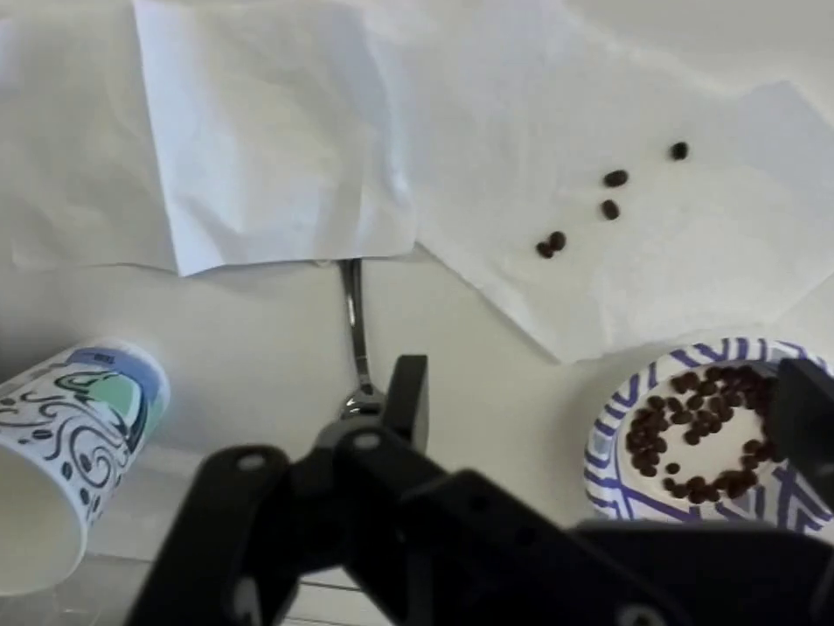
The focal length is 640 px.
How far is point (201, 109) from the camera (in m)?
0.305
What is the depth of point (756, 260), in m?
0.335
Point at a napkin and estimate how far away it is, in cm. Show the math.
Position in the image: (536, 104)
Edge pixels: (409, 204), (820, 118)
Apparent span = √((820 − 409)² + (204 − 118)²) = 420 px
Actual span ≈ 20.2 cm
Distance from the camera = focal length × actual span ÷ apparent span = 640 × 20.2 ÷ 420 = 30.8 cm
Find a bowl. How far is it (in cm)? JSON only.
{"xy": [629, 496], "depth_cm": 38.2}
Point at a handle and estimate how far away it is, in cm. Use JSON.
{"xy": [350, 266], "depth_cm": 33.8}
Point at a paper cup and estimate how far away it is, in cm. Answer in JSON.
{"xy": [23, 458], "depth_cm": 25.4}
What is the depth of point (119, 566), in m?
0.418
